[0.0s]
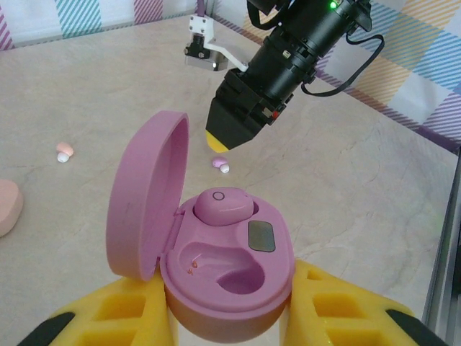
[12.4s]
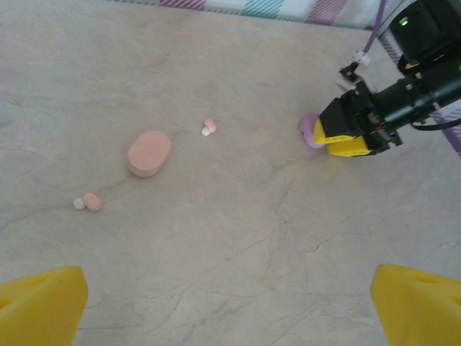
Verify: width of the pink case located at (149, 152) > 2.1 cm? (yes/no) yes
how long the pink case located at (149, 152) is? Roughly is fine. My estimate is 6 cm.
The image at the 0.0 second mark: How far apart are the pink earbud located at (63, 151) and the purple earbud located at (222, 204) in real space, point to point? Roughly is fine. Roughly 32 cm in a straight line.
